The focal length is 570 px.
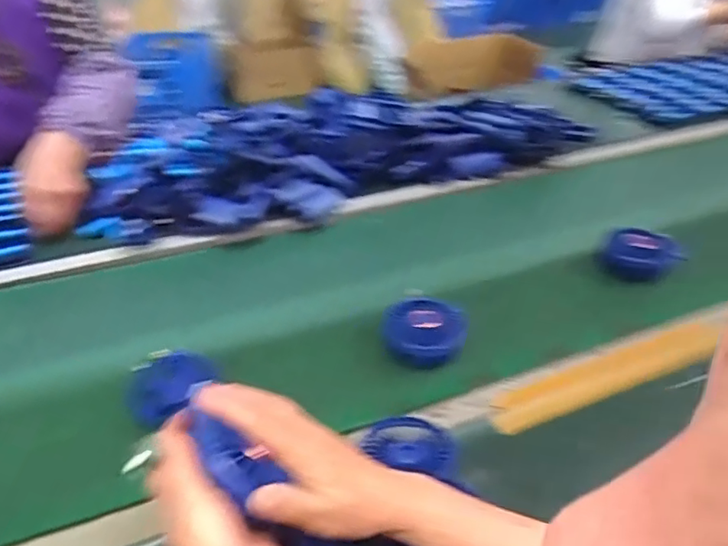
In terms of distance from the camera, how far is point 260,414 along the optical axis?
41.3cm

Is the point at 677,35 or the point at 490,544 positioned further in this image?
the point at 677,35

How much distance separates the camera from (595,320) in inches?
29.28

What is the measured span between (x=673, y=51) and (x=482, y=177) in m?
0.957

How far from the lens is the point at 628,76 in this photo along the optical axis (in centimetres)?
143.4

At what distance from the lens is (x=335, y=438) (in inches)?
17.11

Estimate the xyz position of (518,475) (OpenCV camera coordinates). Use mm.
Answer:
(139, 182, 520)

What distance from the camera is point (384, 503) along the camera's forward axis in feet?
1.294

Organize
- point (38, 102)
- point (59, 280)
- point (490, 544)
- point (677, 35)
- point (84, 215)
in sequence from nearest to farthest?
point (490, 544), point (59, 280), point (84, 215), point (38, 102), point (677, 35)

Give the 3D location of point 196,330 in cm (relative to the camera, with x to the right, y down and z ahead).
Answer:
(-21.6, 7.4, 72.4)

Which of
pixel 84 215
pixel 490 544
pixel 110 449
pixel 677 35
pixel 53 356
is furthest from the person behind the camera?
pixel 677 35

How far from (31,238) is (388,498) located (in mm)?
675

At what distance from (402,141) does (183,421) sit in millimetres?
722

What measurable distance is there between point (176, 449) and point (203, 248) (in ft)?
1.634

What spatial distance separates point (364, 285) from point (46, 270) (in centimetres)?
43.7

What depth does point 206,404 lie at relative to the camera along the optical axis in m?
0.399

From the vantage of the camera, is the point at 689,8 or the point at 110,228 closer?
the point at 110,228

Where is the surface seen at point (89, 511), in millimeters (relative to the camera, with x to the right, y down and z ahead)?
(-256, 222, 523)

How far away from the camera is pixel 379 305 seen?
743 millimetres

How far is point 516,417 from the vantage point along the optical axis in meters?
0.592

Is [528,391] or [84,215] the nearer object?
[528,391]

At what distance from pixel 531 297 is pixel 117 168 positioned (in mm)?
655

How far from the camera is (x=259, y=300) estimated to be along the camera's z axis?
0.758m
